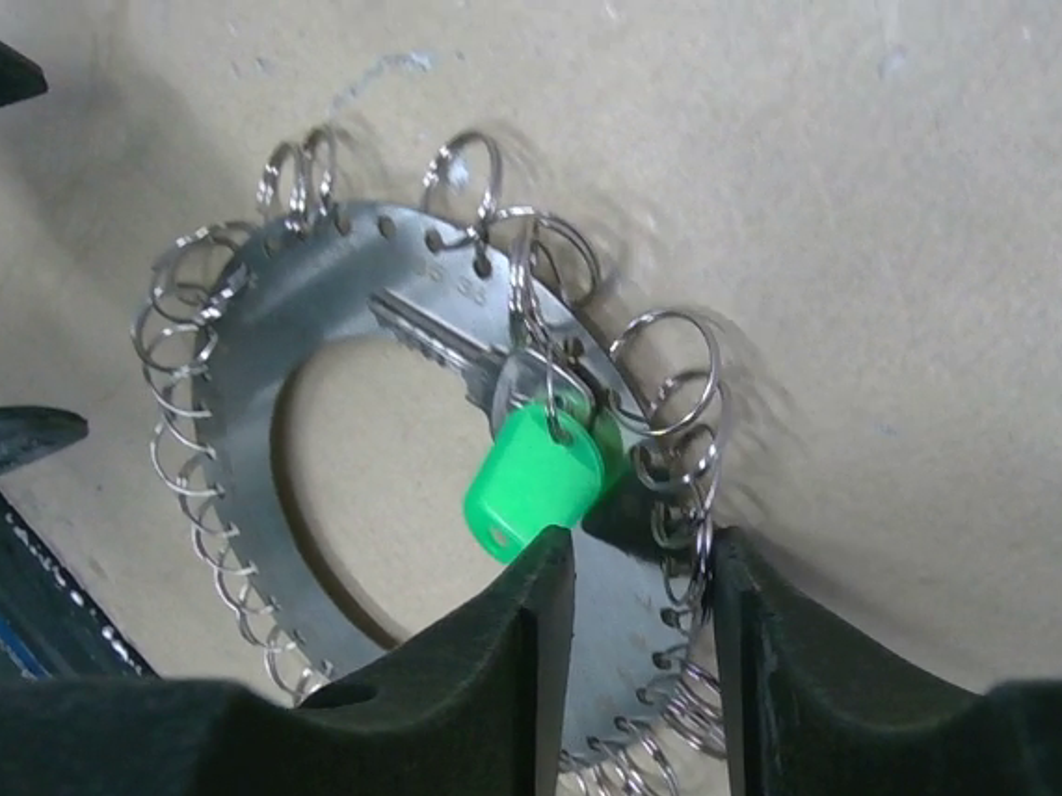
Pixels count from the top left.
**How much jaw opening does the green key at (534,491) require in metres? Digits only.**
0.022

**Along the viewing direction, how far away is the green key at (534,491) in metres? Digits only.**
0.154

